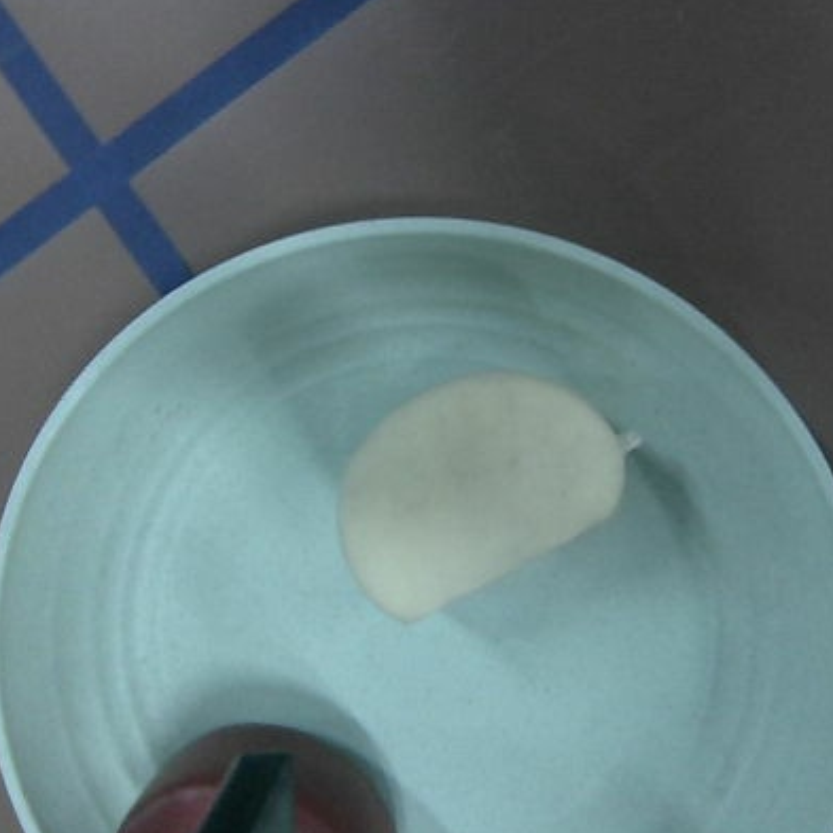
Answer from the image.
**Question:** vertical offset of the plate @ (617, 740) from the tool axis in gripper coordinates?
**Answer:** Down by 30 mm.

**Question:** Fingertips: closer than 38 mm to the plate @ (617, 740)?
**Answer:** No.

